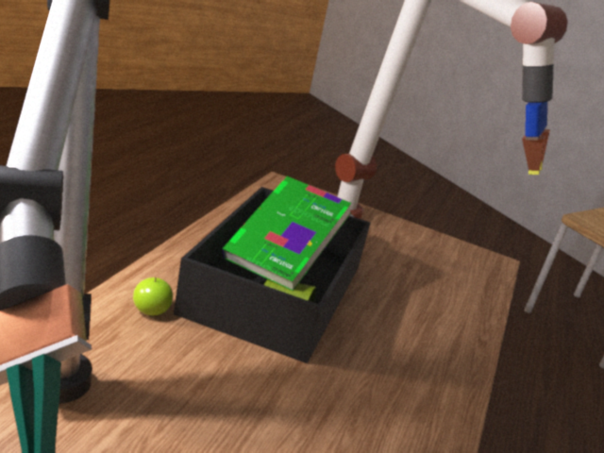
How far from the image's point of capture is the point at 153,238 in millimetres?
2637

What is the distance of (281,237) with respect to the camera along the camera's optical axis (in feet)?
4.016

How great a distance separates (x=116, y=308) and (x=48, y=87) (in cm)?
53.1

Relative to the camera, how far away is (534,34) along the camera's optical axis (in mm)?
1113

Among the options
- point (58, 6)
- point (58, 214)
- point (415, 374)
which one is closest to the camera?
point (58, 214)

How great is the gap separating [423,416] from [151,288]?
51.3 centimetres

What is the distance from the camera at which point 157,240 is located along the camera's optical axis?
8.628 feet

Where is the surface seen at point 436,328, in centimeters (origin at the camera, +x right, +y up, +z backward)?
(27.5, -21.0, -130.2)

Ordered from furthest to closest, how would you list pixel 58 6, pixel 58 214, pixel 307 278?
pixel 307 278, pixel 58 6, pixel 58 214

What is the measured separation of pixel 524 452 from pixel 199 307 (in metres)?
1.300

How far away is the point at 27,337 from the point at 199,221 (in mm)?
921

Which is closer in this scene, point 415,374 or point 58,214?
point 58,214

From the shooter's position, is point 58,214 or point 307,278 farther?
point 307,278

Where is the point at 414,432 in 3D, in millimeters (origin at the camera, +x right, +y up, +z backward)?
(181, -332, -1026)

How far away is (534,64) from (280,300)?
2.045 ft

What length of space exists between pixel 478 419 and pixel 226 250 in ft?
1.770

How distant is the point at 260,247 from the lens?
120.9 centimetres

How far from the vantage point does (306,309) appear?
1083 millimetres

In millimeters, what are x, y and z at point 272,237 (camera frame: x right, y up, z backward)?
(-56, -21, -1225)

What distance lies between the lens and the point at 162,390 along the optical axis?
1.005 metres

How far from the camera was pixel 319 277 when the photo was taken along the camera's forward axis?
1382 mm

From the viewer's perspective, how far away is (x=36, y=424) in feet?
1.791
